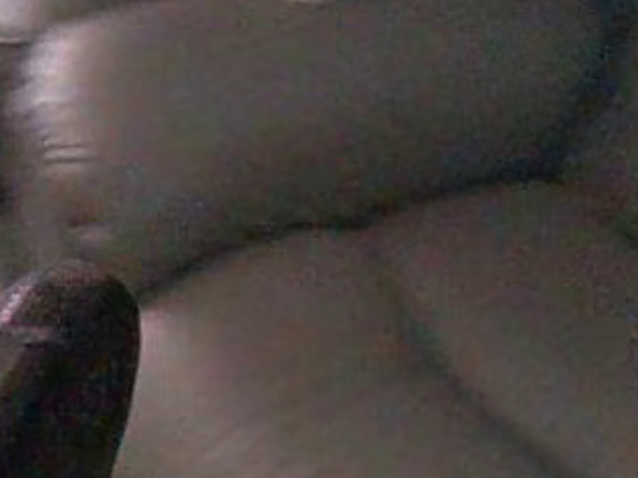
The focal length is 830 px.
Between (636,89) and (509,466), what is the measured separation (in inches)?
18.70

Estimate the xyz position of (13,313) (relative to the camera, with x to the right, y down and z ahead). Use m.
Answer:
(-0.030, 0.007, 0.081)

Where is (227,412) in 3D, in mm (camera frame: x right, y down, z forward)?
(-61, 117, 554)

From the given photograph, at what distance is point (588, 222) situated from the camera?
798mm

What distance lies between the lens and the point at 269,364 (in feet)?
1.887

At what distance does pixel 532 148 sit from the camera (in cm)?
84.5

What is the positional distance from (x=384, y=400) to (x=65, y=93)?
351 millimetres

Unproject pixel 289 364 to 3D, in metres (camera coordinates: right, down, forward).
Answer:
(-0.020, 0.088, 0.576)

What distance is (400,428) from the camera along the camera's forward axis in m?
0.542

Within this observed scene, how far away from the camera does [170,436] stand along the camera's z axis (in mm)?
575

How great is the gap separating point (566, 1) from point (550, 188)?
207 millimetres

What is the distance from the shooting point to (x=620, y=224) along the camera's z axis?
0.808 metres

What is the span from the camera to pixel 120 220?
2.025ft

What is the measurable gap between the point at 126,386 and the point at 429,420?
477 mm

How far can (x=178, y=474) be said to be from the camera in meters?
0.562

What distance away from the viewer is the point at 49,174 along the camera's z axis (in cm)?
65.2
